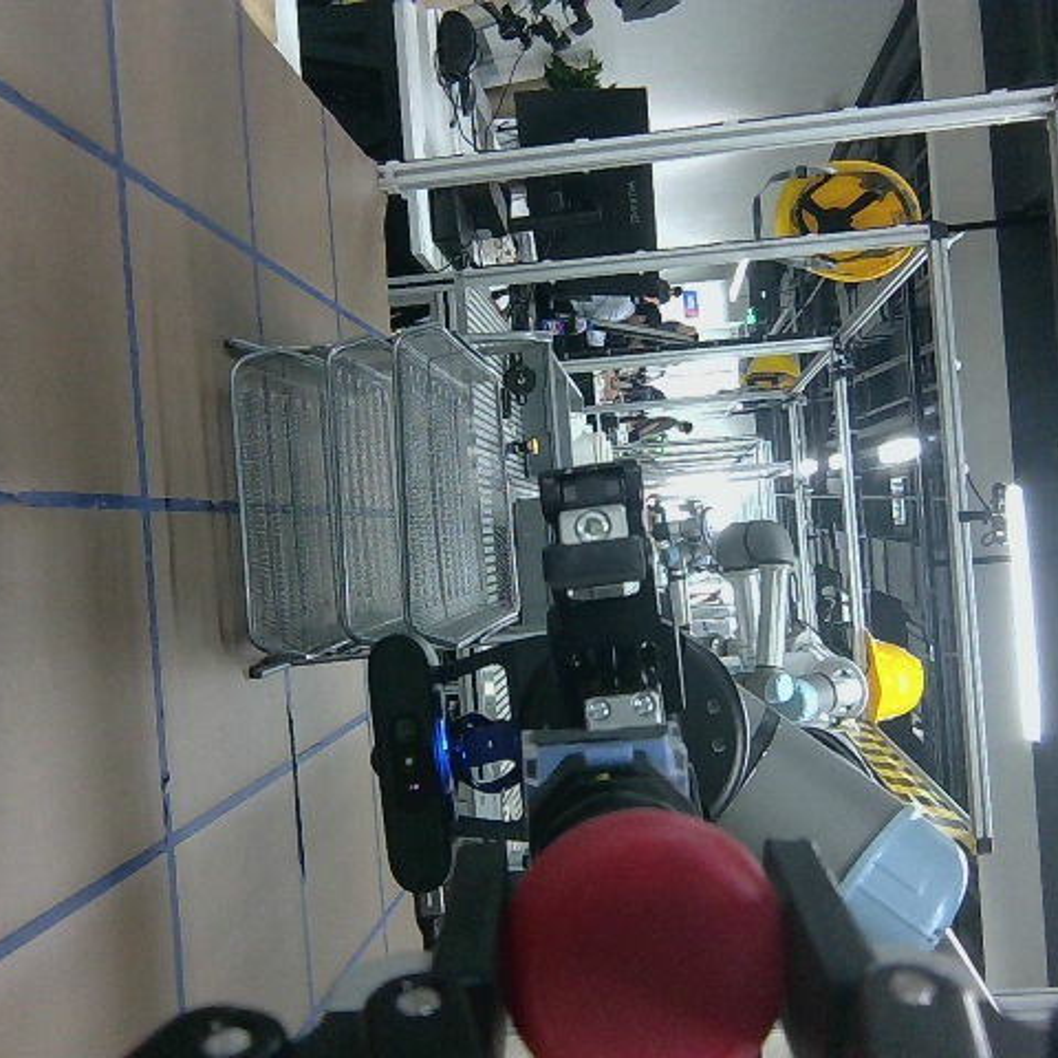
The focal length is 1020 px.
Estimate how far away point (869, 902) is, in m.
0.414
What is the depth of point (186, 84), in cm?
83.7
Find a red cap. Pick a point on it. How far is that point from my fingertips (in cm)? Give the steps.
Where the fingertips would meet: at (632, 899), depth ≈ 16.0 cm
Red cap: at (642, 953), depth ≈ 11.8 cm
Forward = object depth - fingertip depth = 11.8 - 16.0 = -4.2 cm
Right of the fingertips ≈ -0.2 cm
Down from the fingertips ≈ -0.9 cm
Total distance = √(forward² + right² + down²) = √((-4.2)² + (-0.2)² + (-0.9)²) = 4.3 cm
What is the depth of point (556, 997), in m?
0.113
